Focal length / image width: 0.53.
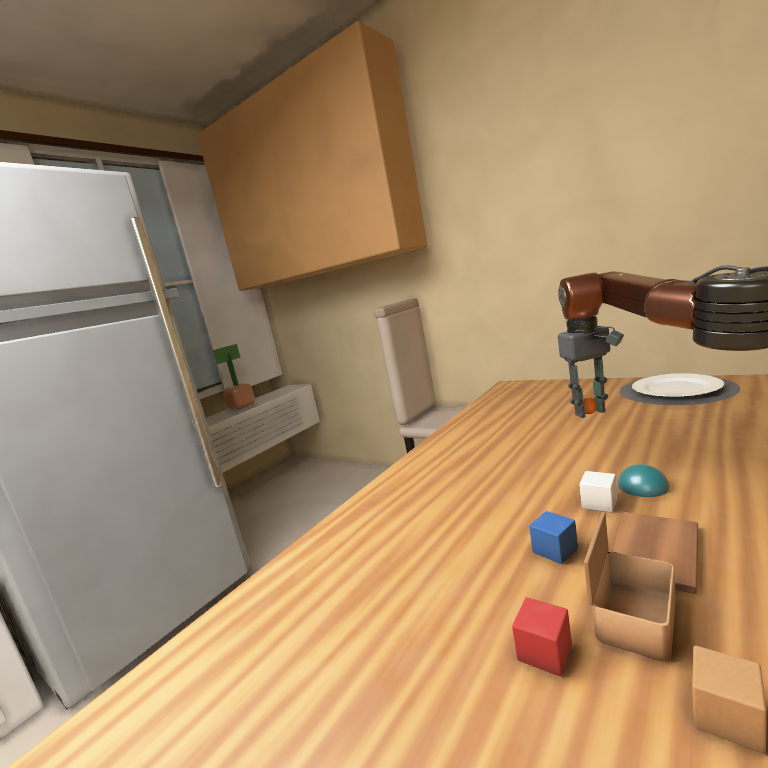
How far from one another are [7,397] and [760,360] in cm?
281.4

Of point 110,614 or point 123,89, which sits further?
point 123,89

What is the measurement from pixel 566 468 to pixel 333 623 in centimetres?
68.4

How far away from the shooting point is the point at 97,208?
1.624 meters

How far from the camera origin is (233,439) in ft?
9.187

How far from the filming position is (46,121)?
2.444 metres

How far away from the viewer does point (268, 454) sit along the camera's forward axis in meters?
3.625

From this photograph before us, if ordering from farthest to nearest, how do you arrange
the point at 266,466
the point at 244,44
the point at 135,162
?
the point at 266,466 > the point at 135,162 > the point at 244,44

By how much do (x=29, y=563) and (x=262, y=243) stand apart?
202.4 cm

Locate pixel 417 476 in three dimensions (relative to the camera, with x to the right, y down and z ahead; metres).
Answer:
(0.095, 0.262, 1.206)

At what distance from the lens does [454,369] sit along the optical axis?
2598 mm

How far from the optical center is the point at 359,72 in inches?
79.36

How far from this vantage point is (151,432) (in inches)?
69.47

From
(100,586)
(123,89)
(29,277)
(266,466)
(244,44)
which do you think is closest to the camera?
(29,277)

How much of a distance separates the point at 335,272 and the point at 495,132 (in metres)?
1.295

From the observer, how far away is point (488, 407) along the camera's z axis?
5.457 ft

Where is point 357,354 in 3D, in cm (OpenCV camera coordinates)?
(-18.8, -20.9, 301.6)

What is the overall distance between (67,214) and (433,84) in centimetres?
178.7

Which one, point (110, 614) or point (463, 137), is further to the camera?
point (463, 137)

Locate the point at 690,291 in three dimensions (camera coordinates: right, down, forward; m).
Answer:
(0.460, -0.139, 0.640)

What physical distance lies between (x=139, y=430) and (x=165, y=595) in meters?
0.710

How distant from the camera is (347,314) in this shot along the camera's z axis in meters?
2.960

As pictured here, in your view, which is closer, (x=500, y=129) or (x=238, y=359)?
(x=500, y=129)
